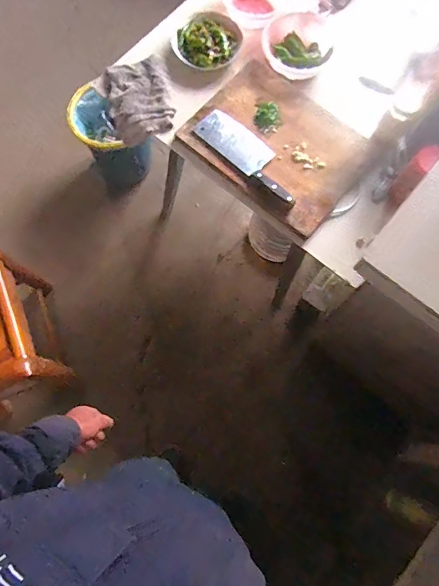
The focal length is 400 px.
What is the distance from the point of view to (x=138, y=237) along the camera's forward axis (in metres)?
1.638

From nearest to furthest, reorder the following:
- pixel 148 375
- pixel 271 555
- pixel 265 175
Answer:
1. pixel 265 175
2. pixel 271 555
3. pixel 148 375

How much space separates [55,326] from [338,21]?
1.352m

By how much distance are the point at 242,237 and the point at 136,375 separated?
67.8cm

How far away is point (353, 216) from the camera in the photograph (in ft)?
3.042

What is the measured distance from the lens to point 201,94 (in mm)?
1007

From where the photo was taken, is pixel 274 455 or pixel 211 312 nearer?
pixel 274 455

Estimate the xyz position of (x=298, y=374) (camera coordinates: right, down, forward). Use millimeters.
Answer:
(281, 291, 1408)

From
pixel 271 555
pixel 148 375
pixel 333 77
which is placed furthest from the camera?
pixel 148 375

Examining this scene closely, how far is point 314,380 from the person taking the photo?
136.7 centimetres

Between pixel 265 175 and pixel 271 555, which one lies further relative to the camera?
pixel 271 555

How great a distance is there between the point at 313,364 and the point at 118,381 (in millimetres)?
731

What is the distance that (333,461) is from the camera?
1262mm

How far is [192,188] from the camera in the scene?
165.5 centimetres

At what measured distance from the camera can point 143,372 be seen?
151.0 centimetres

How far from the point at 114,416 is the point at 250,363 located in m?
0.537

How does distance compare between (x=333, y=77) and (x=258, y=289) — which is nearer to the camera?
(x=333, y=77)

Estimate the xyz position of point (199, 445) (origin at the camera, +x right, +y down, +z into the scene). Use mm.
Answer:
(-71, 548, 1400)

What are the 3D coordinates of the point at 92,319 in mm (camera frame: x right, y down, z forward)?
(-514, 107, 1594)

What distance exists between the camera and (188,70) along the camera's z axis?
3.368ft

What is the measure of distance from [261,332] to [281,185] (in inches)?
27.31

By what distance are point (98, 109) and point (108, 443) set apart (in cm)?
120.8

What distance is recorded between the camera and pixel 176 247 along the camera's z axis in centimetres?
162.3
